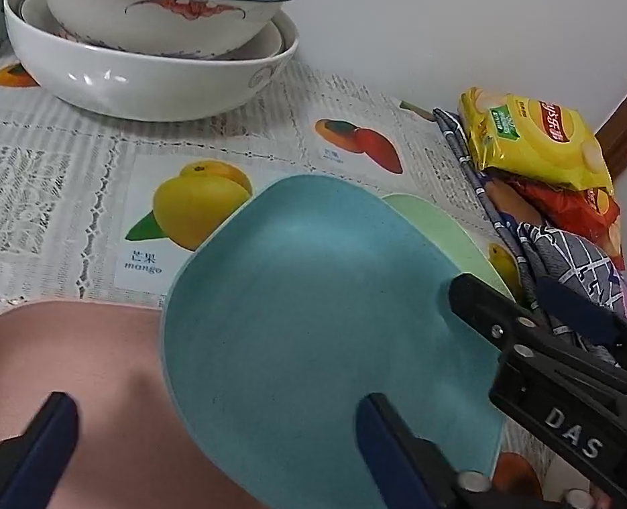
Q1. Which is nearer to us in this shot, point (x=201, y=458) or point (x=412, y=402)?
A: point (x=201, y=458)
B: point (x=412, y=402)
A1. A

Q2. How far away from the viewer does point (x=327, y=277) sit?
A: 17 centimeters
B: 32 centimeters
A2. A

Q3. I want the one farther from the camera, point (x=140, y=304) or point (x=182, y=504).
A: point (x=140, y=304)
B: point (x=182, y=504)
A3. A

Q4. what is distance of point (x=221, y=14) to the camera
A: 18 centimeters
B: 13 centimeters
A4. A

